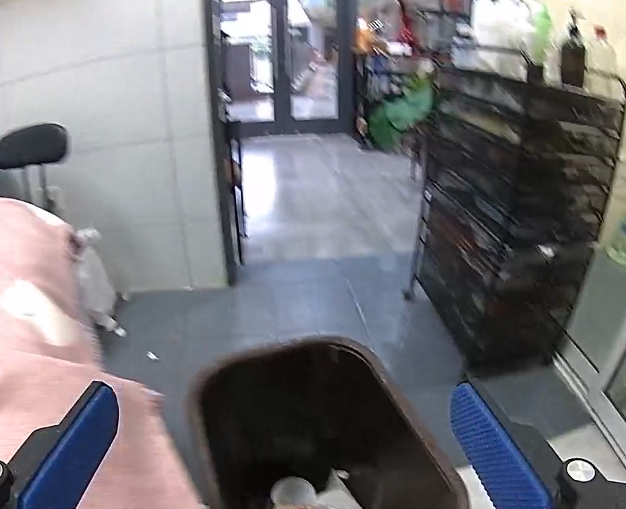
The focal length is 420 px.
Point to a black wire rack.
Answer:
(515, 232)

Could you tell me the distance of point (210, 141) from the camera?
1.281m

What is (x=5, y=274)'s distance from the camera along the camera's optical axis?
0.875 feet

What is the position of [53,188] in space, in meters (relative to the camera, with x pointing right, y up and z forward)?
(-0.906, 0.241, 1.242)

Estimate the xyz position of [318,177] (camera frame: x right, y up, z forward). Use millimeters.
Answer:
(47, 585, 3141)

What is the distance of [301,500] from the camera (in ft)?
1.707

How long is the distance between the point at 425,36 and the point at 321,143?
1712 mm

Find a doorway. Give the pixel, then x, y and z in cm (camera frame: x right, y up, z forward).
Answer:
(285,57), at (-25.9, 205.7, 397.4)

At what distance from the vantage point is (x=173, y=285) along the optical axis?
1508mm

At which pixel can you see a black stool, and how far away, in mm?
(32, 148), 1028 mm

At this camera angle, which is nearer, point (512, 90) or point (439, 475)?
point (439, 475)

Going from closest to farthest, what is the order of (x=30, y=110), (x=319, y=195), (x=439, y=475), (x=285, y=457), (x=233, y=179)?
(x=439, y=475), (x=285, y=457), (x=30, y=110), (x=233, y=179), (x=319, y=195)

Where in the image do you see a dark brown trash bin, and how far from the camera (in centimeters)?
(427, 482), 33.8 centimeters

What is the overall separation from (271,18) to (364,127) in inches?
58.88

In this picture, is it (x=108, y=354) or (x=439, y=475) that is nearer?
(x=439, y=475)

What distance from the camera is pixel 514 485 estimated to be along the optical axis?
7.3cm

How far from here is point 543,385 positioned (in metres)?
1.057

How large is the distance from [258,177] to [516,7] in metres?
2.472

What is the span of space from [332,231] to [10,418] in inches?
84.95

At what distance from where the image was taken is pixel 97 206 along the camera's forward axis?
1310mm

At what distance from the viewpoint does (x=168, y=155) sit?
127.9 cm
